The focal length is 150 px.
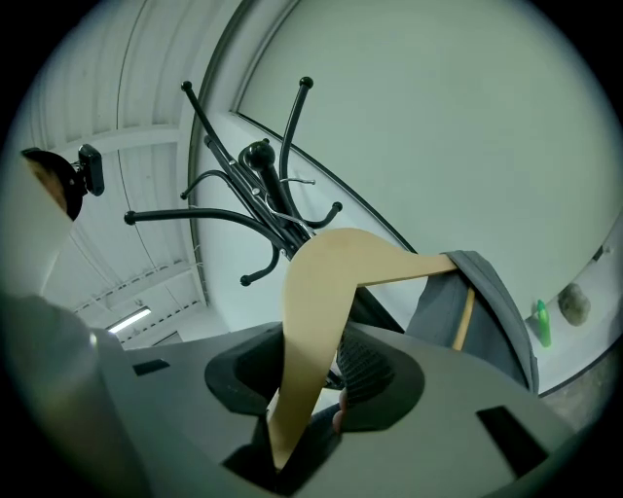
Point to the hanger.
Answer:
[330, 282]

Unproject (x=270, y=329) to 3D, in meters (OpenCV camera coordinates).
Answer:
(-0.028, 0.054, 0.088)

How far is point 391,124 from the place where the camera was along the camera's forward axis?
38.3 centimetres

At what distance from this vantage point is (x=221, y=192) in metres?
0.921

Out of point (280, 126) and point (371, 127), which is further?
point (280, 126)

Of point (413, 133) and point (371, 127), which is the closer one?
point (413, 133)

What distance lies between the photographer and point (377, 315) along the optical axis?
0.170 meters

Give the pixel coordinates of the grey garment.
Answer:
[487,301]

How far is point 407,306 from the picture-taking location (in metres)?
0.400

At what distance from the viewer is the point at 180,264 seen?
191.5 centimetres

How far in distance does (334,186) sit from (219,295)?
220.4 cm

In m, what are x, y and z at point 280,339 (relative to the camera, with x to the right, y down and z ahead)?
(-0.021, 0.062, 0.089)

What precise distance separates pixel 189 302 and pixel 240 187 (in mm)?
4082

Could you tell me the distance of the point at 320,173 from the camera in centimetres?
55.8

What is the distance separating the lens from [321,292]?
0.099 metres

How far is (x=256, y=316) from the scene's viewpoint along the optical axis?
4.269 feet

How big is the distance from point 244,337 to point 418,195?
0.574 metres

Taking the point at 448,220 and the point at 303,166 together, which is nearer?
the point at 448,220

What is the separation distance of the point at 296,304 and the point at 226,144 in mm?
1063
